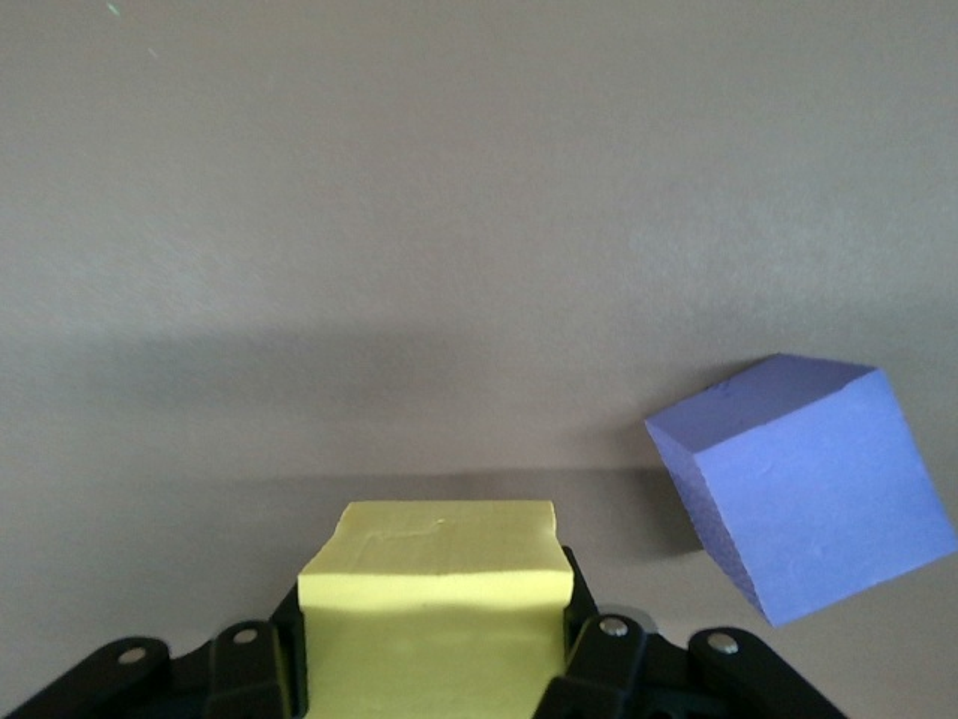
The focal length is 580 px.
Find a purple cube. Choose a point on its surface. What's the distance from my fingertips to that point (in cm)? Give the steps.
Where the fingertips would meet: pixel (444, 573), depth ≈ 16.4 cm
Purple cube: pixel (794, 460), depth ≈ 17.0 cm
Forward = object depth − fingertip depth = 17.0 − 16.4 = 0.6 cm
Right of the fingertips ≈ 10.3 cm
Down from the fingertips ≈ -3.1 cm
Total distance = √(forward² + right² + down²) = √(0.6² + 10.3² + (-3.1)²) = 10.8 cm
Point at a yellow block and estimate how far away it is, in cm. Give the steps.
Pixel: (434, 599)
Opposite edges: (303, 610), (562, 610)
Size in pixels = 562 − 303 = 259 px
Real size ≈ 5.7 cm
Distance = focal length × real size ÷ size in pixels = 580 × 5.7 ÷ 259 = 12.8 cm
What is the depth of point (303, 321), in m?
0.229
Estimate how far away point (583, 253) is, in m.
0.224
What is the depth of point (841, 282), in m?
0.221
